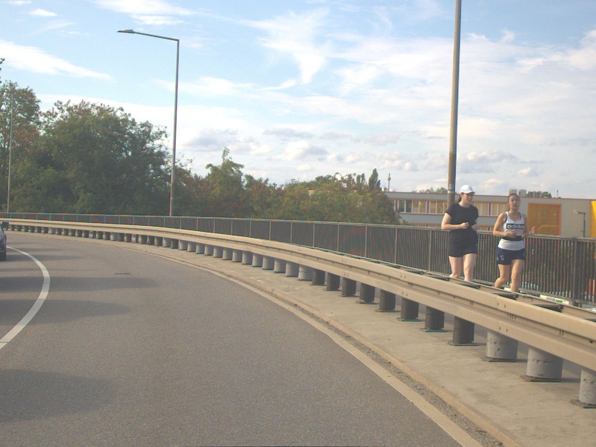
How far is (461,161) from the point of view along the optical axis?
966 inches

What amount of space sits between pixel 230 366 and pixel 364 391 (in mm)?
1971

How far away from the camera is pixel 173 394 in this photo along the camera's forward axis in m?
10.4

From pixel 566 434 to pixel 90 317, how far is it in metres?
9.98

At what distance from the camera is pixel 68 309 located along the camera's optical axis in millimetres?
18183

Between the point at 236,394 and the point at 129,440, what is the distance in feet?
6.39

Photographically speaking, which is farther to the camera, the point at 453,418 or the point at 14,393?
the point at 14,393

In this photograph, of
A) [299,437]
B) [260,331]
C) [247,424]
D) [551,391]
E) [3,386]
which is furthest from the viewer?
[260,331]

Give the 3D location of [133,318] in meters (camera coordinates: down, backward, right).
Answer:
(1.25, -16.92, -2.18)

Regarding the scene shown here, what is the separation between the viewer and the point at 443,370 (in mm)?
11318

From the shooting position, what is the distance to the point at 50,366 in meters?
11.9

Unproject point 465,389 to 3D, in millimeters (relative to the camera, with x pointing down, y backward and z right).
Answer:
(1318, -10199, 1336)

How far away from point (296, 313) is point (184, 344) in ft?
13.3

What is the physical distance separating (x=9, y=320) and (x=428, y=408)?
27.6 ft

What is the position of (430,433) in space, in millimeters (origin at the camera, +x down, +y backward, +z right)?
(1395, -8567, 886)

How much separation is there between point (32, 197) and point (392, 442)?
72843 millimetres

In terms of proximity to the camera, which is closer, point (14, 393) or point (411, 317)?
point (14, 393)

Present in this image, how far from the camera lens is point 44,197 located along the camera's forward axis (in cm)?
7938

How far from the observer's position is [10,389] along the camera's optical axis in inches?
415

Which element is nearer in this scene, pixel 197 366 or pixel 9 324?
pixel 197 366

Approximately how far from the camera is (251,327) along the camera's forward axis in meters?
15.8

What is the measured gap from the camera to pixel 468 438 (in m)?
8.43

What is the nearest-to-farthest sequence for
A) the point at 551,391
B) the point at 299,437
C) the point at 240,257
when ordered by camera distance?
the point at 299,437
the point at 551,391
the point at 240,257
